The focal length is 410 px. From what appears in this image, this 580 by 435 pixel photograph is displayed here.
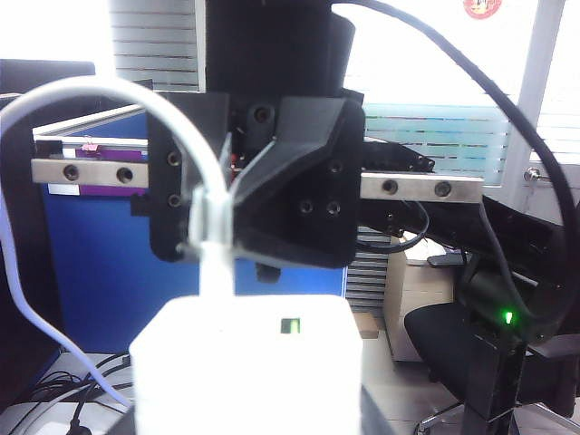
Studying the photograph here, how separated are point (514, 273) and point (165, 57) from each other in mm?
1764

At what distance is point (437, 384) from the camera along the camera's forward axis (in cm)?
196.9

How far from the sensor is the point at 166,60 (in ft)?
5.874

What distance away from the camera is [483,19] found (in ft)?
5.900

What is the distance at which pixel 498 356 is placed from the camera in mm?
411

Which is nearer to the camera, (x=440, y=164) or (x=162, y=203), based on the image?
(x=162, y=203)

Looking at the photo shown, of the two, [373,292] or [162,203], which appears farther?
[373,292]

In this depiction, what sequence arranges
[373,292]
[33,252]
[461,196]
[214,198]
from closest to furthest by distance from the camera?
[214,198] → [461,196] → [33,252] → [373,292]

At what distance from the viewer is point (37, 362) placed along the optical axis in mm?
558

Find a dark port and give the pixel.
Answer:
[290, 324]

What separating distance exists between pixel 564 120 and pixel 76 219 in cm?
209.2

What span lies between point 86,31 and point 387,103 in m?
1.360

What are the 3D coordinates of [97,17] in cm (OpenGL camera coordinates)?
(-84.5, 84.8, -174.3)

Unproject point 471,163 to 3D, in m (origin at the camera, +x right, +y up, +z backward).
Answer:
(0.852, 0.270, -2.023)

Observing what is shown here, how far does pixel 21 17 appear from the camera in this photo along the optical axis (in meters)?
1.745

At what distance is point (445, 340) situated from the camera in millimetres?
1452

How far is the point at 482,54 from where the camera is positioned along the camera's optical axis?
1852 mm

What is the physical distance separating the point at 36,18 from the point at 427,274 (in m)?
2.006
